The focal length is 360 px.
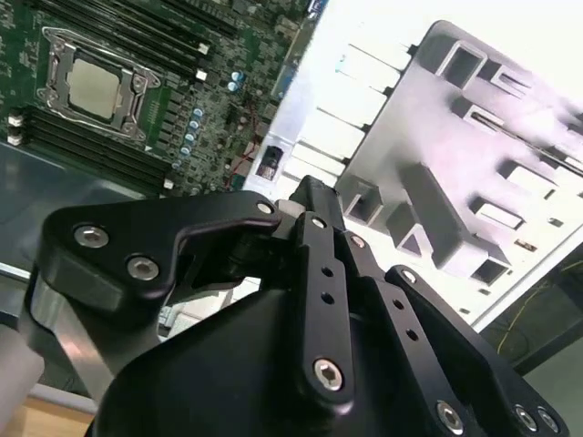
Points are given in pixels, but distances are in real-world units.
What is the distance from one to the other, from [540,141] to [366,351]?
0.363 m

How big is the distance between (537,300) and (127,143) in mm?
1760

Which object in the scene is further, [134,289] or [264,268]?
[264,268]

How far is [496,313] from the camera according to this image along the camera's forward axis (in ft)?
1.587

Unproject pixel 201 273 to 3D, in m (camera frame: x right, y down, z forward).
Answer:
(-0.026, 0.017, 0.107)

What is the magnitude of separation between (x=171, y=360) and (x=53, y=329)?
0.034 metres

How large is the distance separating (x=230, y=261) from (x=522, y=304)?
1804 mm

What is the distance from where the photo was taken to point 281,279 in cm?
11.0

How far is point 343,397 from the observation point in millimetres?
62

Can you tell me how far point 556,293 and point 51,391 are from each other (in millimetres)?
1863

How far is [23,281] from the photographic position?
0.253m

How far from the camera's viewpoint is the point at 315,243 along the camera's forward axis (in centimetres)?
10.9

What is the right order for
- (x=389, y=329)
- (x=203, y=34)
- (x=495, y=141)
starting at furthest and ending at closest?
(x=495, y=141), (x=203, y=34), (x=389, y=329)

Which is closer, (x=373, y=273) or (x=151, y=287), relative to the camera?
(x=151, y=287)

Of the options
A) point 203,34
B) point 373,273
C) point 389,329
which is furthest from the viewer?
point 203,34

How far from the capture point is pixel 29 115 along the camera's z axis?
1.096ft

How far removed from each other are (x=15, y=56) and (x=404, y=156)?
370 mm

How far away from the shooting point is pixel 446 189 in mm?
381

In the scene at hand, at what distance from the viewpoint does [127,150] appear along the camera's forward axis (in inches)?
14.11

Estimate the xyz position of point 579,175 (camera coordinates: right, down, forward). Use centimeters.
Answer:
(27.6, -3.9, 34.0)

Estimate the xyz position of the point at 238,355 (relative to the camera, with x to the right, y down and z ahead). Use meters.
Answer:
(-0.010, 0.027, 0.069)

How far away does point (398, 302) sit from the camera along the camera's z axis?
98mm

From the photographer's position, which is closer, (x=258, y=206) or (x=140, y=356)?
(x=140, y=356)
